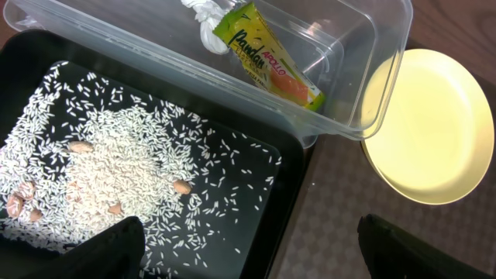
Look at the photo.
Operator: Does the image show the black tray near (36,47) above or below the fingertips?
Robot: The black tray near (36,47) appears above the fingertips in the image.
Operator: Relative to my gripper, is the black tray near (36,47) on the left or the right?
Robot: Going by the photo, left.
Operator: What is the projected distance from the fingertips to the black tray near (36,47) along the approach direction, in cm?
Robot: The black tray near (36,47) is 15.9 cm ahead.
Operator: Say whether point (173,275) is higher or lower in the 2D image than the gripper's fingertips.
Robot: In the 2D image, point (173,275) appears lower than the gripper's fingertips.
